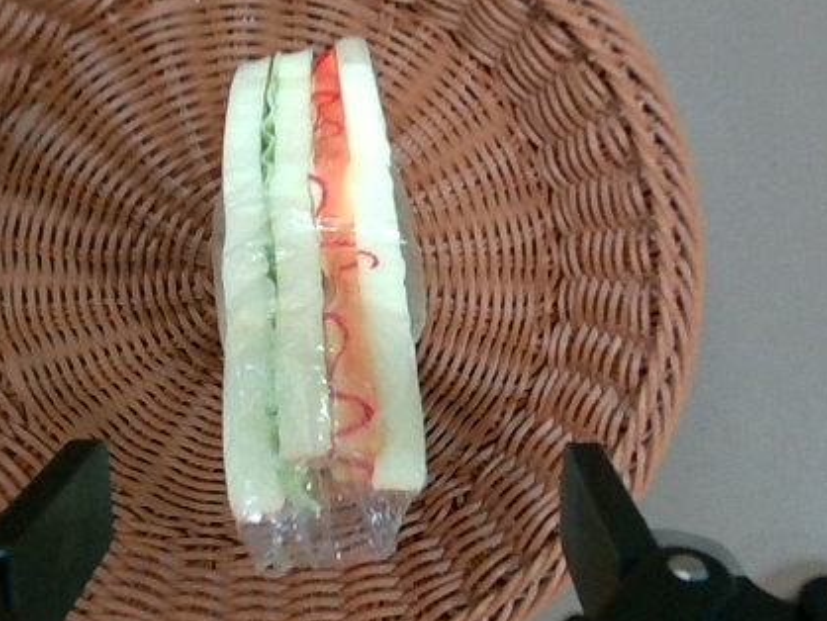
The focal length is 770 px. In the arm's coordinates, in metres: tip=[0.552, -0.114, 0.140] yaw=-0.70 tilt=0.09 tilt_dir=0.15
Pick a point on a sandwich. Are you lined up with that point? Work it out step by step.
Sandwich: at (315, 297)
Where the gripper would land: (342, 423)
Error right in the picture ≈ -0.006 m
Error up in the picture ≈ 0.027 m
Picture right, in the arm's axes = (cos(yaw), sin(yaw)) = (cos(-0.70), sin(-0.70)) = (0.765, -0.644)
Picture up, in the arm's axes = (-sin(yaw), cos(yaw)) = (0.644, 0.765)
Move = error right × picture right + error up × picture up = -0.006 × (0.765, -0.644) + 0.027 × (0.644, 0.765) = (0.013, 0.025) m
Target = tip + move = (0.552, -0.114) + (0.013, 0.025) = (0.565, -0.089) m
Length of the move = √(0.013² + 0.025²) = 0.028 m
Lined up (within 0.02 m)? 0.028 ≥ 0.02, so no
